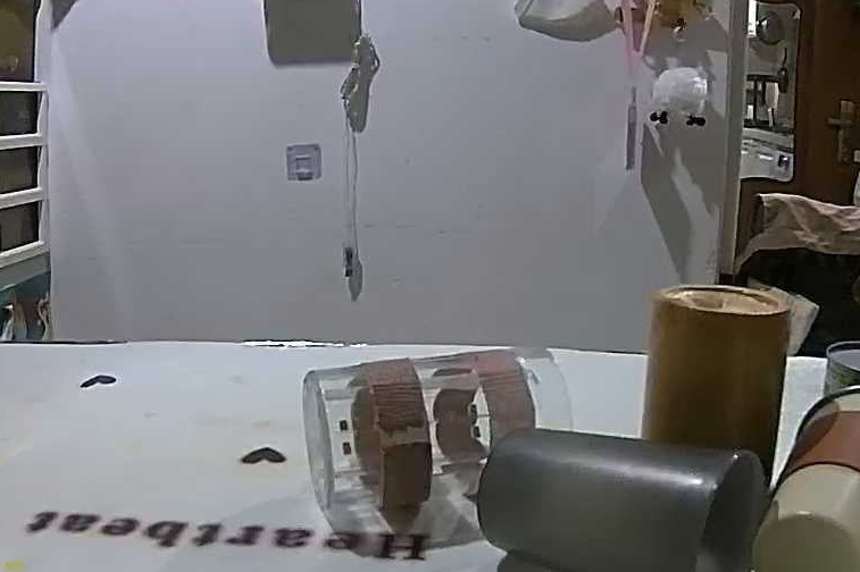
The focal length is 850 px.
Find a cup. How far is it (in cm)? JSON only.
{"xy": [653, 524], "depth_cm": 32.3}
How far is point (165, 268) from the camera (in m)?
1.277
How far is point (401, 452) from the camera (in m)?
0.400
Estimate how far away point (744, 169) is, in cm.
326.7
